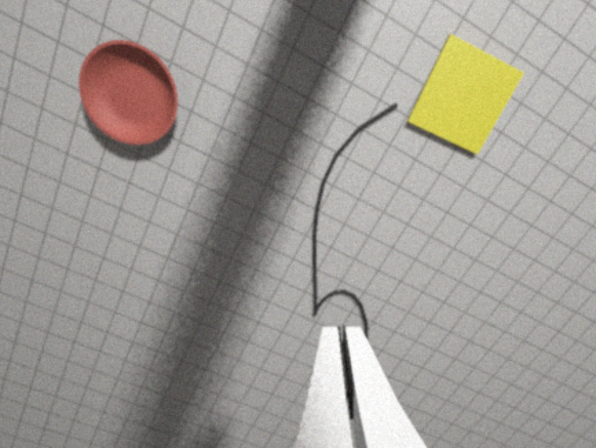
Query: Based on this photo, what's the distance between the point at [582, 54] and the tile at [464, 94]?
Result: In the real scene, the point at [582, 54] and the tile at [464, 94] are separated by 12.1 cm, point to point.
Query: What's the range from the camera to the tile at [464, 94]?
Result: In this image, the depth of the tile at [464, 94] is roughly 32.6 cm.
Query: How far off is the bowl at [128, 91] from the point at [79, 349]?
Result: The distance from the point at [79, 349] to the bowl at [128, 91] is 32.5 cm.
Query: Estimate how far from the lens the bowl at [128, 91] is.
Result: The photo places the bowl at [128, 91] at a depth of 33.2 cm.
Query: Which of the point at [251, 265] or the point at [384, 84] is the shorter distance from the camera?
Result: Out of the point at [251, 265] and the point at [384, 84], closest to the camera is the point at [384, 84].
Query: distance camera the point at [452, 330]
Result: The photo places the point at [452, 330] at a depth of 41.5 cm.
